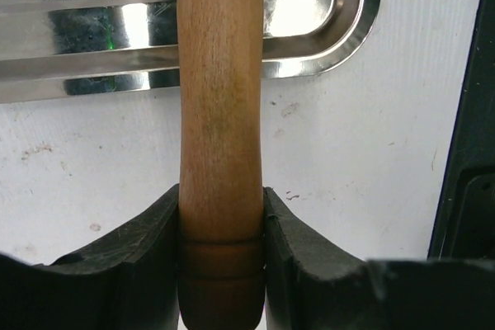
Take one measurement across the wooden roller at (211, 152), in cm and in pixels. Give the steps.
Physical span ≈ 2.6 cm
Opposite edges: (182, 152), (260, 152)
Span in pixels = 260 − 182 = 78 px
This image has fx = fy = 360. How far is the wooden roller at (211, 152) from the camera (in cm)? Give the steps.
Depth = focal length × physical span ÷ span in pixels = 360 × 2.6 ÷ 78 = 12.0 cm
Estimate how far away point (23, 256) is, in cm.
23.5
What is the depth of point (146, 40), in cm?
18.2
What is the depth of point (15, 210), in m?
0.219
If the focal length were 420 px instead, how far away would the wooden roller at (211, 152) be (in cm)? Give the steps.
Depth = focal length × physical span ÷ span in pixels = 420 × 2.6 ÷ 78 = 14.0 cm
